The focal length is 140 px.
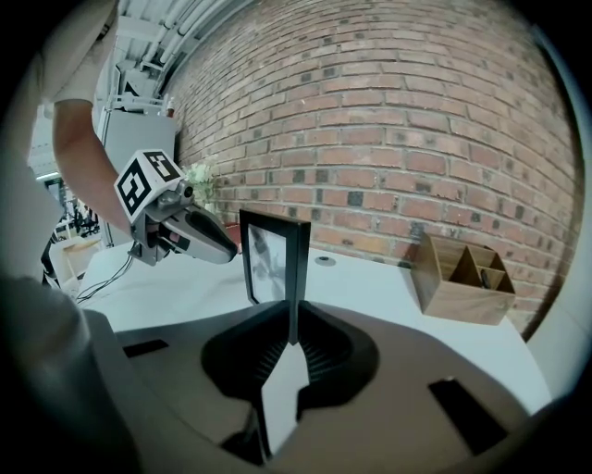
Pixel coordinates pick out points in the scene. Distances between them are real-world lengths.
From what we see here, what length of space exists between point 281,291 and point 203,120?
1.018 meters

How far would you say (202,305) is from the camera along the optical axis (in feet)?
0.649

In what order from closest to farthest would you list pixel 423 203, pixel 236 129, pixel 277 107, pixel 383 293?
pixel 383 293 → pixel 423 203 → pixel 277 107 → pixel 236 129

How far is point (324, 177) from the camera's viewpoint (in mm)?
391

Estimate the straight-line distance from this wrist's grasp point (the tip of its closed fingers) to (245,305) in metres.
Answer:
0.147

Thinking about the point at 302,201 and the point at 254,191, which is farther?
the point at 254,191

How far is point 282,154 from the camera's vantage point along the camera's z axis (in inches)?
17.05

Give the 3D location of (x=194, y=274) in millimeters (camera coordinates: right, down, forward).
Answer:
(-239, 94, 278)

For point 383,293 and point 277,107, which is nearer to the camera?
point 383,293

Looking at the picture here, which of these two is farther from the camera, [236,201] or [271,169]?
[236,201]

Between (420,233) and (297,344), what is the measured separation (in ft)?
1.262

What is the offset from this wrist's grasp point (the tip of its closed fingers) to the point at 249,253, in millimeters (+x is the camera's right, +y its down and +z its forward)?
(-60, -27, 81)

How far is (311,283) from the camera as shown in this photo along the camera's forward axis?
11.04 inches

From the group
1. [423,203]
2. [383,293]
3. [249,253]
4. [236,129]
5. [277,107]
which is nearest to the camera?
[249,253]

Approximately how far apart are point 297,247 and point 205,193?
2.162 feet

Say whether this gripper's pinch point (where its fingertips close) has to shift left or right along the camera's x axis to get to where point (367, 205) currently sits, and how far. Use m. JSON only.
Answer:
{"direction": "right", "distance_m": 0.198}

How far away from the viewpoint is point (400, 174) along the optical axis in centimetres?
29.3

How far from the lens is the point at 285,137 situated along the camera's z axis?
0.413 metres

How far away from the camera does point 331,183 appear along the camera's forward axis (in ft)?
1.266

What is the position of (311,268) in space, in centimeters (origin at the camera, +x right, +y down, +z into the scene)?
(3.4, 8.5, 33.6)

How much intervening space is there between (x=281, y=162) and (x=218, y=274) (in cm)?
38.9

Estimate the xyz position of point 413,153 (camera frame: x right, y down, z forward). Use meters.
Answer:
(0.293, -0.204, 0.263)

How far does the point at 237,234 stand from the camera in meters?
0.459

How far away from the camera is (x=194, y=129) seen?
0.656 metres

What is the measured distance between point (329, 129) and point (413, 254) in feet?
1.393

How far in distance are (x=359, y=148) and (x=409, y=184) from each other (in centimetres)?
16.1

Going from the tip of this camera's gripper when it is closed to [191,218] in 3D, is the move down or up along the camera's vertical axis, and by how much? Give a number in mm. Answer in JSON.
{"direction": "up", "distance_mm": 76}
